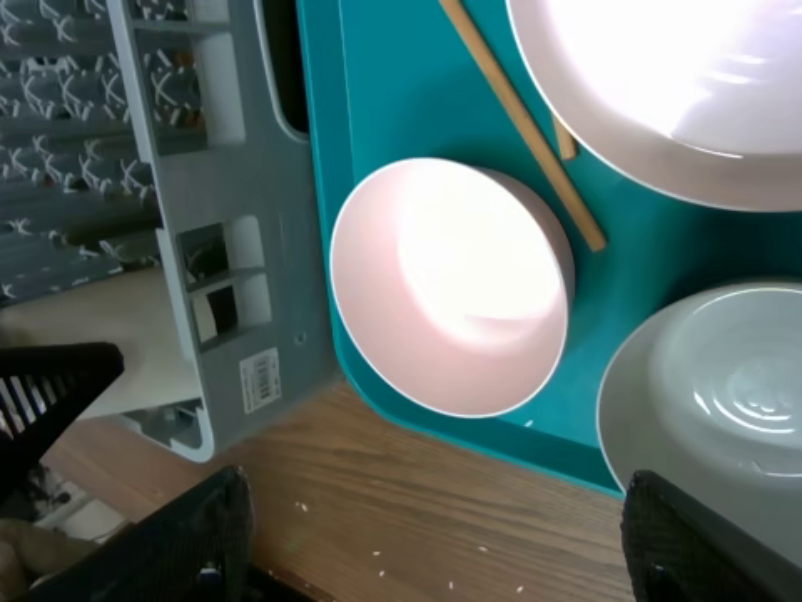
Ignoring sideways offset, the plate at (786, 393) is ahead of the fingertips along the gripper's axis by 11.2 cm.
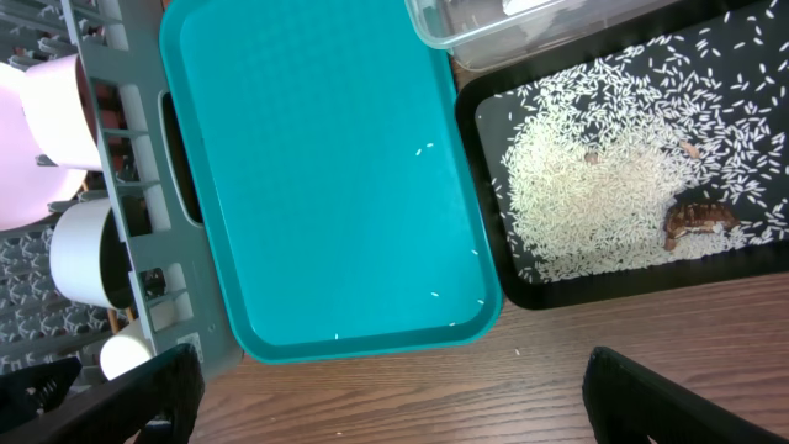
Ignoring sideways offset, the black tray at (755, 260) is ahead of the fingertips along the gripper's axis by 17.2 cm.
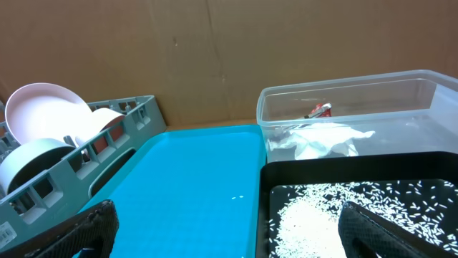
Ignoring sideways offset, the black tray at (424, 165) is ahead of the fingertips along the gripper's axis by 20.0 cm.
